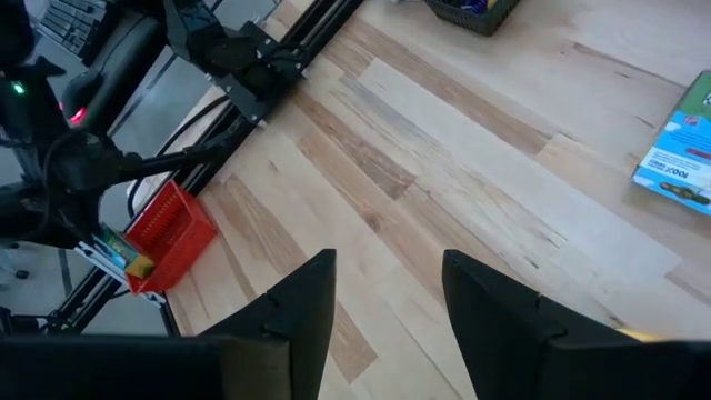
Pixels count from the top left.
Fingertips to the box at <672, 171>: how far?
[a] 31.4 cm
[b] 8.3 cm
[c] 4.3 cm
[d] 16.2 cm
[a] 31.4 cm
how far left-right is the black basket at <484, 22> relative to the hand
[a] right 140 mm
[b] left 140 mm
[a] right 140 mm
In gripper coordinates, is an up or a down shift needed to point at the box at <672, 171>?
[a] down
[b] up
[a] down
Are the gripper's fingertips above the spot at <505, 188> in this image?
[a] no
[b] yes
[a] no
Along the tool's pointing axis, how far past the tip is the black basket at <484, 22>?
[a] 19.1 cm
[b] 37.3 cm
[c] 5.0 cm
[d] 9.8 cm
[b] 37.3 cm
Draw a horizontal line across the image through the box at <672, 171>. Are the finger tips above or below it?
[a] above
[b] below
[b] below
